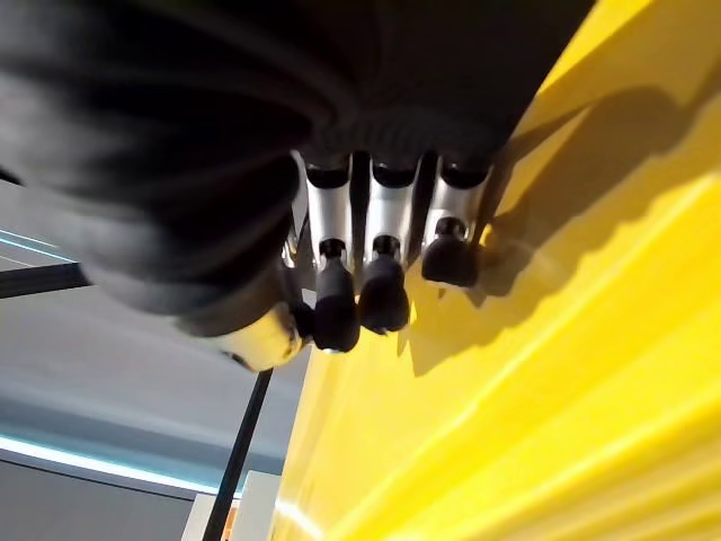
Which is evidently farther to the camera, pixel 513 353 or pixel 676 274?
pixel 513 353

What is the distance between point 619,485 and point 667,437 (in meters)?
0.017

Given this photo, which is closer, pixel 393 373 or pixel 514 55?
pixel 514 55

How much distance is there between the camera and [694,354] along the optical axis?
0.250ft

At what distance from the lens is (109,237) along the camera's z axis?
6.9 cm

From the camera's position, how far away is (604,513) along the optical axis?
0.289ft

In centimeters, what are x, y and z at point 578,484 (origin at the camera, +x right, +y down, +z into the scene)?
(6.2, 5.2, 9.4)

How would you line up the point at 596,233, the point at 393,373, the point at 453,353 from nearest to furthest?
1. the point at 596,233
2. the point at 453,353
3. the point at 393,373

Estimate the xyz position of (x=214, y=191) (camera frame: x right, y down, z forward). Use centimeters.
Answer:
(-2.4, -1.8, 6.7)

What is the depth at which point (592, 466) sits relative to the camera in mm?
91

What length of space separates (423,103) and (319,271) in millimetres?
66

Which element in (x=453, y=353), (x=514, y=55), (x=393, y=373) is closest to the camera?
(x=514, y=55)

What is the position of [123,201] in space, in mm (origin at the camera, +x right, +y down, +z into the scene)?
(-39, -15, 64)

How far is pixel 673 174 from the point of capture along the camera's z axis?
82 mm

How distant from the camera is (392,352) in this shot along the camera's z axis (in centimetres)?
21.0

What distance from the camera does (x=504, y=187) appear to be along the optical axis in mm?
122

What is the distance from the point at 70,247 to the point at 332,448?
23.2cm

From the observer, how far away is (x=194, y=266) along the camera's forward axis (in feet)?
0.247

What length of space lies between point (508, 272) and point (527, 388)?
40 mm

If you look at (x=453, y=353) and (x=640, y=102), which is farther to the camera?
(x=453, y=353)

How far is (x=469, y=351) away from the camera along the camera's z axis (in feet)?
0.463

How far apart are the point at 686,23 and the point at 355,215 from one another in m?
0.101
